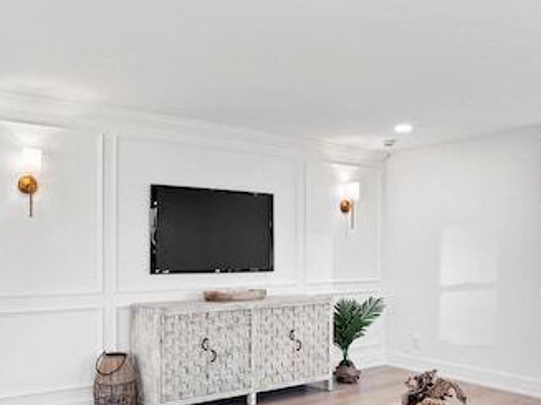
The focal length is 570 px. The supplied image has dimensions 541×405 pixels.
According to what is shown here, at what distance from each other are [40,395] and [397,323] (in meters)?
3.89

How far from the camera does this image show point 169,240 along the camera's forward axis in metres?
4.78

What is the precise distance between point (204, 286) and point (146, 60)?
2.29 m

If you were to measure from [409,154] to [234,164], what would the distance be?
2.14 metres

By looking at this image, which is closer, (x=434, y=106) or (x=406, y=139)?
(x=434, y=106)

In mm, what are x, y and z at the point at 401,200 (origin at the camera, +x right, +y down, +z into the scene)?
(1405, -4, 6427)

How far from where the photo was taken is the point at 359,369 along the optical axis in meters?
6.05

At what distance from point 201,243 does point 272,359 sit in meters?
1.17

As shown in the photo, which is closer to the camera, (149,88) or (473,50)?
(473,50)

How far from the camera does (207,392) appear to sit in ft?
14.4

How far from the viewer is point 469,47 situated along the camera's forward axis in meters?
3.27

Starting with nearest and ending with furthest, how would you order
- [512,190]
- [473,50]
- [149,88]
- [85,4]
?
[85,4]
[473,50]
[149,88]
[512,190]

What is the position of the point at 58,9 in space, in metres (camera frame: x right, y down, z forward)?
(-0.97, -0.88, 2.63)

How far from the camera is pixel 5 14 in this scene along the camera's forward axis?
266cm

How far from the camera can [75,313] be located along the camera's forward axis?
166 inches

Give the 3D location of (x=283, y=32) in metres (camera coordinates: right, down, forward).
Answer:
(0.06, -0.85, 2.99)

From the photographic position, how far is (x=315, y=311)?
5208 millimetres

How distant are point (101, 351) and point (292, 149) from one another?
2.66 meters

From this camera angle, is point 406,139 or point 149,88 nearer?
point 149,88

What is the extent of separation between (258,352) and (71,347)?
153 centimetres

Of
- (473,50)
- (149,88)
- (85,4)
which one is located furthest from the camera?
(149,88)

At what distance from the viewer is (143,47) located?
3139mm

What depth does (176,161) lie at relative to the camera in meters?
4.88
